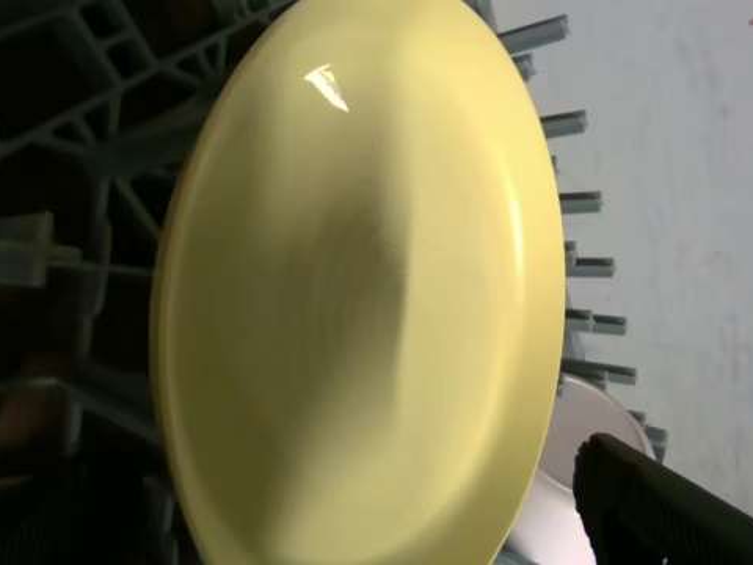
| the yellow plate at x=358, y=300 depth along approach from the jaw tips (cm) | 6.6 |
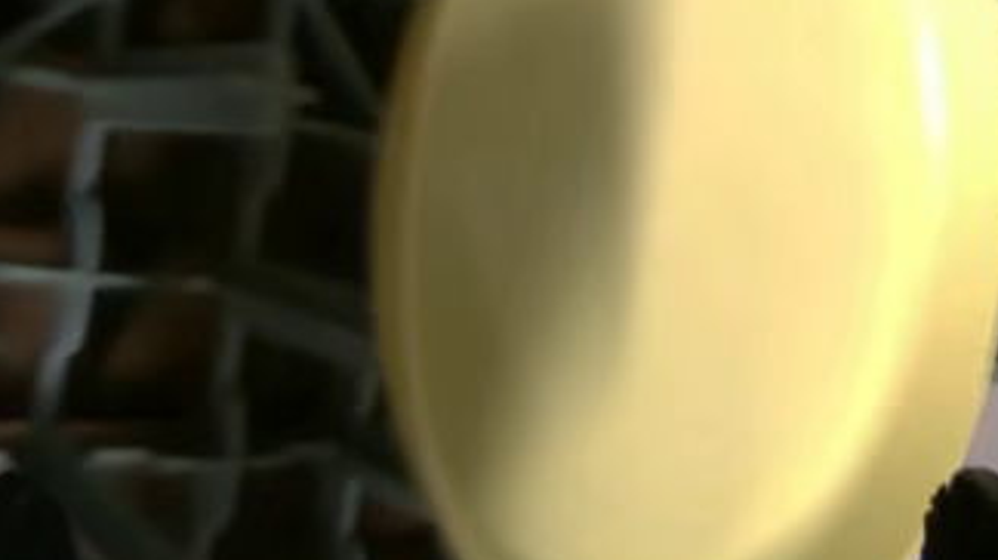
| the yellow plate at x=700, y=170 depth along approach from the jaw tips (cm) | 11.3 |
